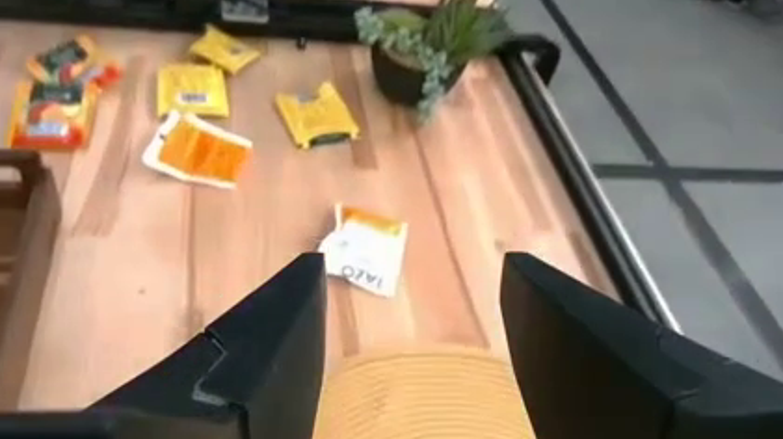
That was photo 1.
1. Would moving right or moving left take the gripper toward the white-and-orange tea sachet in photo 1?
Left
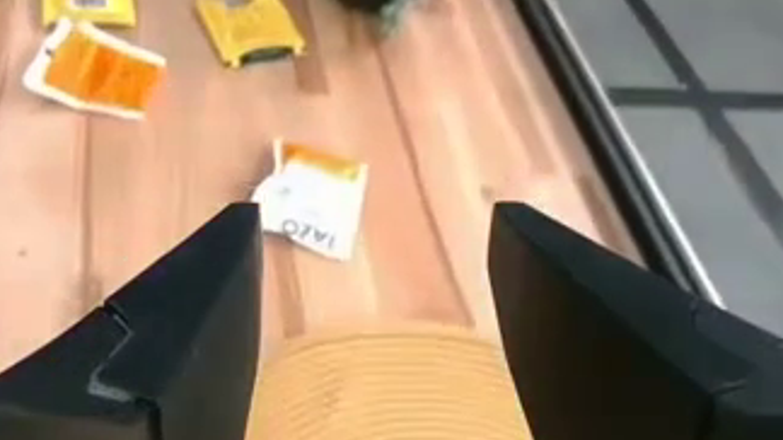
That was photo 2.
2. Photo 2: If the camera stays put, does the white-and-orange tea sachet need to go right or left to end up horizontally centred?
Right
